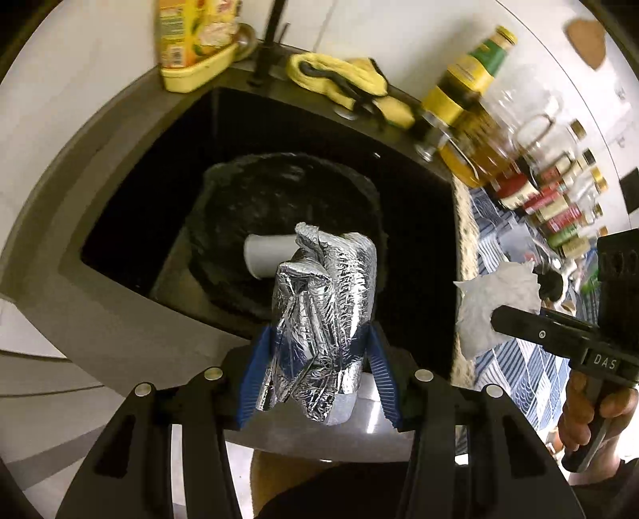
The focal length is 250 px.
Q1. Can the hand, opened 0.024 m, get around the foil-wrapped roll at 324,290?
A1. no

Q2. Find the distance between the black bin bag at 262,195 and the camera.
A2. The scene depth at the black bin bag at 262,195 is 0.381 m.

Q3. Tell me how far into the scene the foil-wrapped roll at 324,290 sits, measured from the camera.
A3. From the viewpoint of this photo, the foil-wrapped roll at 324,290 is 0.105 m away.

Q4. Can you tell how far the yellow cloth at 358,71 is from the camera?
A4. Along the camera's viewing axis, the yellow cloth at 358,71 is 0.296 m out.

